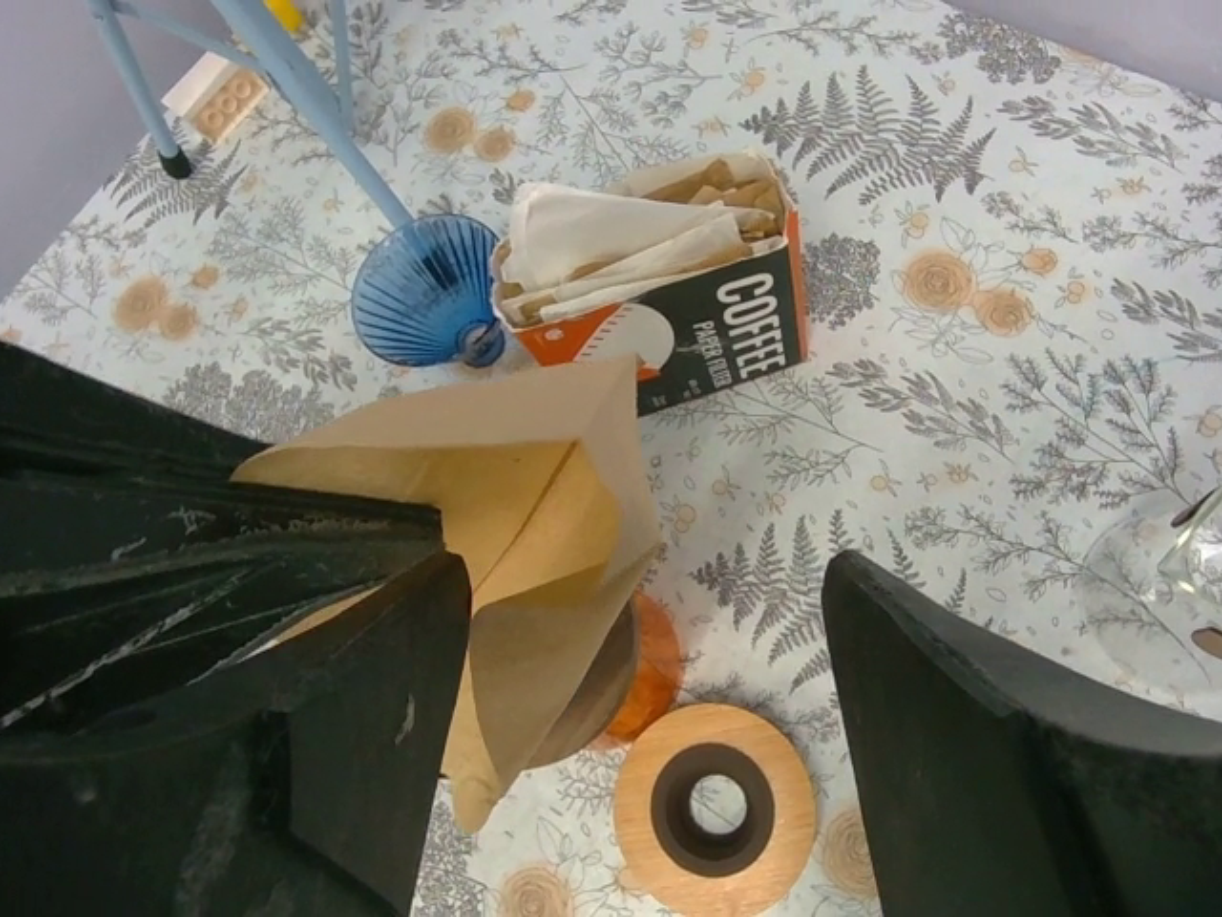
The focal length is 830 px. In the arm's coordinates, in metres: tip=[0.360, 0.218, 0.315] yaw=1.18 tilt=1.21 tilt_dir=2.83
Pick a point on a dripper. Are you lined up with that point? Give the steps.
Dripper: at (659, 671)
Going straight down, the gripper lands at: (778, 688)
Offset right in the picture: about -0.064 m
Offset up in the picture: about 0.010 m
Picture right, in the arm's axes = (cos(yaw), sin(yaw)) = (cos(1.18), sin(1.18)) = (0.381, 0.925)
Picture up, in the arm's axes = (-sin(yaw), cos(yaw)) = (-0.925, 0.381)
Move = offset right * picture right + offset up * picture up = -0.064 * (0.381, 0.925) + 0.010 * (-0.925, 0.381) = (-0.034, -0.055) m
Target = tip + move = (0.360, 0.218) + (-0.034, -0.055) = (0.326, 0.163) m
Length of the move = sqrt((-0.034)^2 + (-0.055)^2) = 0.065 m
Lined up (within 0.02 m)? 0.065 >= 0.02, so no
